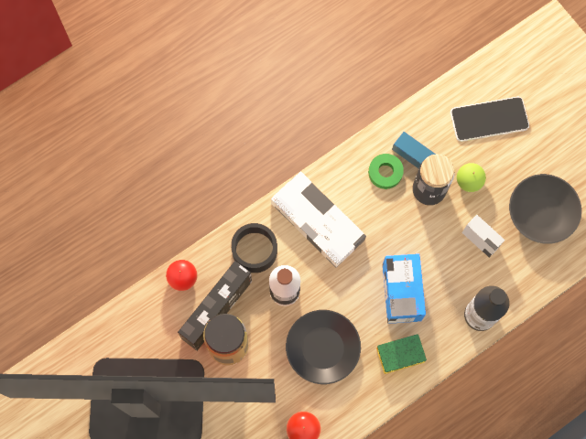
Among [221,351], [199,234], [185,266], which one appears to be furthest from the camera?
[199,234]

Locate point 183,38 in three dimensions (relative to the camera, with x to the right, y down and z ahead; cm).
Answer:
(-30.6, -50.5, 309.9)

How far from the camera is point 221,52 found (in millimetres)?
3089

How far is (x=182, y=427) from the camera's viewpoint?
2159 millimetres

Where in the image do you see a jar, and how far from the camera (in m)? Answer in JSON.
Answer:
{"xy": [433, 179], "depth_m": 2.162}

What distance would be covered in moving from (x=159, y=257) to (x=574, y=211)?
3.776 feet

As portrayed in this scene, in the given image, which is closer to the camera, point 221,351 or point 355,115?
point 221,351

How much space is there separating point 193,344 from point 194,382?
308 mm

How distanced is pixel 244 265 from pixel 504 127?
0.62 metres

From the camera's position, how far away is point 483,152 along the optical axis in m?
2.32

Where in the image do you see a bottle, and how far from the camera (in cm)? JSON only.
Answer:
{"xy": [285, 285], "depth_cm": 211.3}

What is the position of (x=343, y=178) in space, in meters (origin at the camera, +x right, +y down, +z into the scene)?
(0.106, -0.085, 2.304)

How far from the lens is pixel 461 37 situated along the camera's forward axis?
310.6 centimetres

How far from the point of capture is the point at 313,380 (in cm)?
217.3

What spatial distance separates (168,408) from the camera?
2169 mm

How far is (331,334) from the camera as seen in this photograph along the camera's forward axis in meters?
2.21

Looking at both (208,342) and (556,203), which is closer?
(208,342)

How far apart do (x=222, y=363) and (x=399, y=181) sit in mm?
522

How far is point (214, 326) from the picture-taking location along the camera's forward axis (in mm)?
2073
